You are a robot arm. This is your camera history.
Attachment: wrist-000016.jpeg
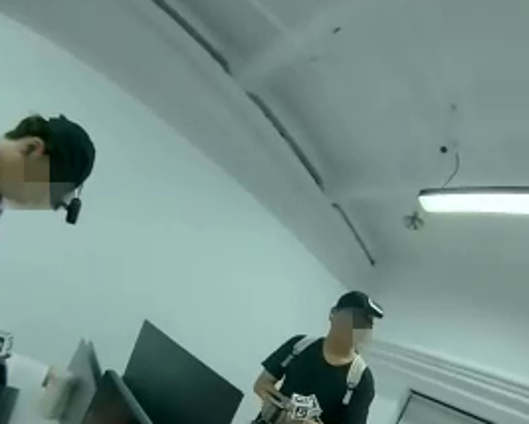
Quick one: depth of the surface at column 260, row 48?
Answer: 2.71 m
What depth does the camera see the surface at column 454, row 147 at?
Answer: 2.42 m
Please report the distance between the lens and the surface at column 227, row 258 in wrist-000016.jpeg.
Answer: 2.44 m
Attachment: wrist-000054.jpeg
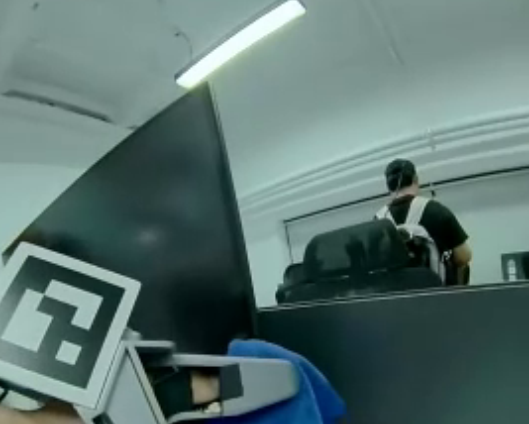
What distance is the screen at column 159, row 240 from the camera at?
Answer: 0.28 m
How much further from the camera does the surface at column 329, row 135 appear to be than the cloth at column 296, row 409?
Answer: 3.32 m
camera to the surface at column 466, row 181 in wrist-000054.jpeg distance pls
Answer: 3.04 m
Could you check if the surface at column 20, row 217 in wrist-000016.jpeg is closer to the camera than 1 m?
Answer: no
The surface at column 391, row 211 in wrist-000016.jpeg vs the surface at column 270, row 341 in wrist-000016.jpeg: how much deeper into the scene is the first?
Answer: 0.77 m
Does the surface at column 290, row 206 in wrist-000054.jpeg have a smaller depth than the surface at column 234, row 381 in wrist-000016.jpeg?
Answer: no
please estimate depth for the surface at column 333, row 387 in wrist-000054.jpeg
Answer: 0.26 m
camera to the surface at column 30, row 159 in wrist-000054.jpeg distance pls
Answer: 2.42 m
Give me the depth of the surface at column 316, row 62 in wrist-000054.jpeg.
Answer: 3.44 m
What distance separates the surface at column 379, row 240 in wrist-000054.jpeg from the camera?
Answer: 1.01 m
